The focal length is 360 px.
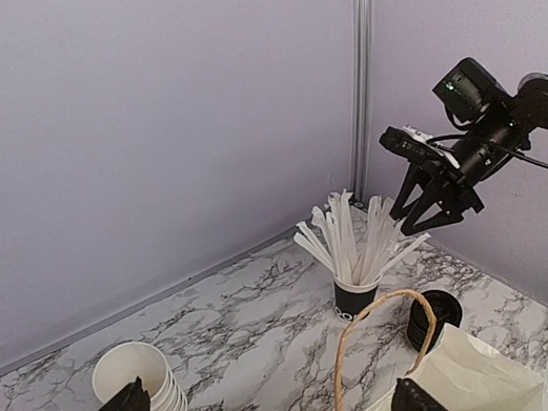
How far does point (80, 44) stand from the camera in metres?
0.46

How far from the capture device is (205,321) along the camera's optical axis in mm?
643

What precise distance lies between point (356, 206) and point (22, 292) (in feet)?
2.84

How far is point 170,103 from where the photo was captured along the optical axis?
0.60 metres

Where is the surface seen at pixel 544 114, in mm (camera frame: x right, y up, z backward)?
(302, 105, -310)

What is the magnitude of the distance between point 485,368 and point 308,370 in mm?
337

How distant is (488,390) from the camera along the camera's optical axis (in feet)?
0.83

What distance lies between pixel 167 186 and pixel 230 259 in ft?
0.79

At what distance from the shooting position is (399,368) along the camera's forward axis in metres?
0.52

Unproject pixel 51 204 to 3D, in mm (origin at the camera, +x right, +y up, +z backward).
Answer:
(-377, 5, -520)

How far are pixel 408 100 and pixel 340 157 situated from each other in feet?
0.80

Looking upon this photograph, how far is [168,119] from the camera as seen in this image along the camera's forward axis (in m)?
0.61

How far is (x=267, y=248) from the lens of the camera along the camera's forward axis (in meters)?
0.84

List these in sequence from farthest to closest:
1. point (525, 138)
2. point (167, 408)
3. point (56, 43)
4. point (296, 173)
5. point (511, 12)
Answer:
point (296, 173) > point (511, 12) > point (56, 43) > point (525, 138) > point (167, 408)

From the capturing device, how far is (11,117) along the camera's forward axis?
43.1 cm

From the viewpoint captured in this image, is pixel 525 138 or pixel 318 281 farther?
pixel 318 281

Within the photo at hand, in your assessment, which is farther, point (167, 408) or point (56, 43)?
point (56, 43)

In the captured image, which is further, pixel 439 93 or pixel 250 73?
pixel 250 73

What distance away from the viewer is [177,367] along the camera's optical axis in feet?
1.80

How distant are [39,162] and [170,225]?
0.29m

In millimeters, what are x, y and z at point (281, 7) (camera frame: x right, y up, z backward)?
(17, 411, -662)

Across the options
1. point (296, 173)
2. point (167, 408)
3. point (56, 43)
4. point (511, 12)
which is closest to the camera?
point (167, 408)

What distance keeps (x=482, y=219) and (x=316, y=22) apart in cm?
59.5
